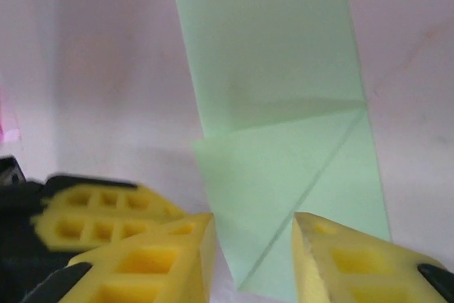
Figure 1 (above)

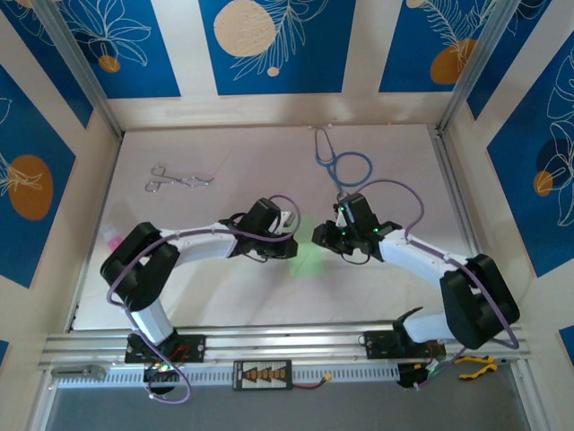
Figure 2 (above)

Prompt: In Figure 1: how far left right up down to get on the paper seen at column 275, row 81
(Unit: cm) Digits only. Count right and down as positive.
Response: (1.1, -1.4)

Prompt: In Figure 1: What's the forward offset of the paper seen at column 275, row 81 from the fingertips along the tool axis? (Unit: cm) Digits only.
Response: 8.4

